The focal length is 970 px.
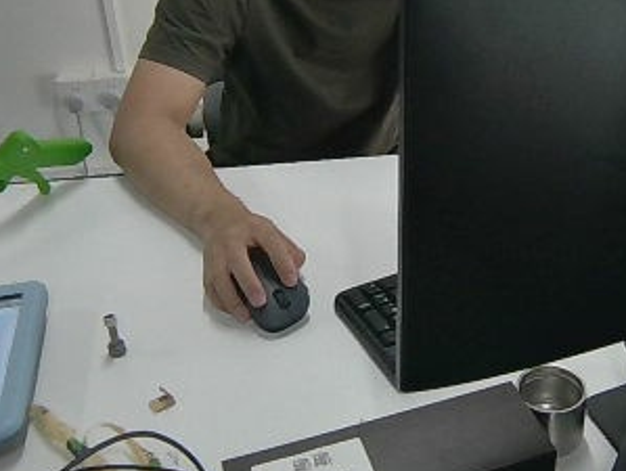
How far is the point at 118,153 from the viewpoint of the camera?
3.899 feet

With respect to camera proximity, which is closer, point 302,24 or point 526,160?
point 526,160

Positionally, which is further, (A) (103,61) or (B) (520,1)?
(A) (103,61)

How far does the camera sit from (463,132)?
542 millimetres

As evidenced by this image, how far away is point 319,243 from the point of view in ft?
3.484

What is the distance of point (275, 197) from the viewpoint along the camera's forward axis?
114.9 centimetres

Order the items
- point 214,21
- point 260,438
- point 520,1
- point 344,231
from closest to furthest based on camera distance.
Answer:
1. point 520,1
2. point 260,438
3. point 344,231
4. point 214,21

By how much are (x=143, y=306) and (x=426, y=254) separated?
472 millimetres

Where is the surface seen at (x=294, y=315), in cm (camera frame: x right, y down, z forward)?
(-1.7, 7.5, 93.6)

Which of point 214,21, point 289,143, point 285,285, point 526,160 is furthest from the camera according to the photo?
point 289,143

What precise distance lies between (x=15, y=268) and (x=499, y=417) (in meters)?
0.572

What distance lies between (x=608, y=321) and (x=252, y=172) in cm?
61.9

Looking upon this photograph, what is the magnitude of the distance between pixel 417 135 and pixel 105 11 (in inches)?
76.87

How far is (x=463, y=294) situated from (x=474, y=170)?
0.093 m

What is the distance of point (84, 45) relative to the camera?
7.909 feet

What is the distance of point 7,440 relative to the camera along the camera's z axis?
82.1 cm

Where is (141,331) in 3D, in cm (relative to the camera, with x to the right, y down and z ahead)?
(-16.0, 9.0, 96.1)

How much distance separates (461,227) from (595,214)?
0.309 feet

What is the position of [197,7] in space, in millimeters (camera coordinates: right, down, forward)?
(-147, -294, 1259)

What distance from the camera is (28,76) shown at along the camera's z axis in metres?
2.448

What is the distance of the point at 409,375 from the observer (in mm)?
652

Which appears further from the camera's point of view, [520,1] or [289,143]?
[289,143]

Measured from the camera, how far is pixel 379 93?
56.29 inches
